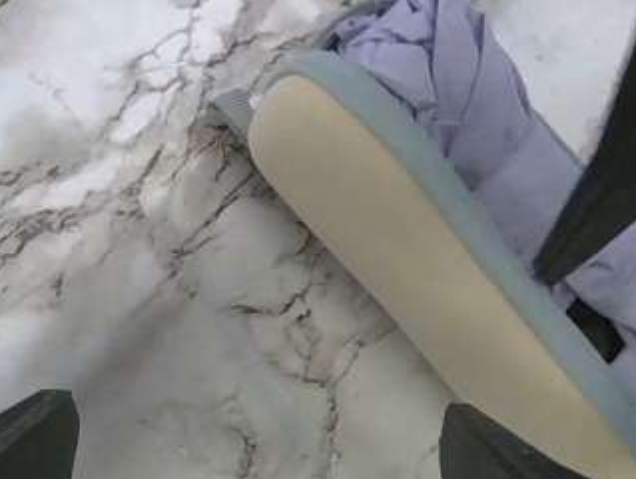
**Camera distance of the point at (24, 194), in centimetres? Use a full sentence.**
In camera coordinates, the point at (24, 194) has a depth of 24.5 cm.

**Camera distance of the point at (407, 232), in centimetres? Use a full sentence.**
In camera coordinates, the point at (407, 232) has a depth of 21.1 cm.

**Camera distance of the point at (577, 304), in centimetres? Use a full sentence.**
In camera coordinates, the point at (577, 304) has a depth of 26.7 cm.

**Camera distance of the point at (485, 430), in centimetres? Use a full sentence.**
In camera coordinates, the point at (485, 430) has a depth of 12.4 cm.

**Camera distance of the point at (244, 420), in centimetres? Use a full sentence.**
In camera coordinates, the point at (244, 420) has a depth of 26.0 cm.

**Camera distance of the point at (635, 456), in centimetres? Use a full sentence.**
In camera coordinates, the point at (635, 456) has a depth of 20.7 cm.

